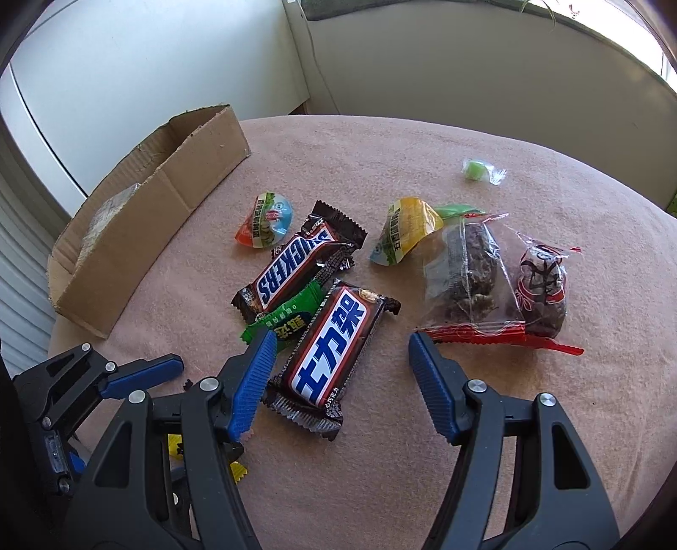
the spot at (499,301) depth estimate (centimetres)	10.1
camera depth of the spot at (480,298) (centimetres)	10.5
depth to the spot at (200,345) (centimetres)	14.0
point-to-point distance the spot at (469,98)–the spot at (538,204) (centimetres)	47.4
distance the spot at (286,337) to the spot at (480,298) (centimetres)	9.5
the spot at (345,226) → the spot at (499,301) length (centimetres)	8.7
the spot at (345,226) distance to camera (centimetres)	13.9
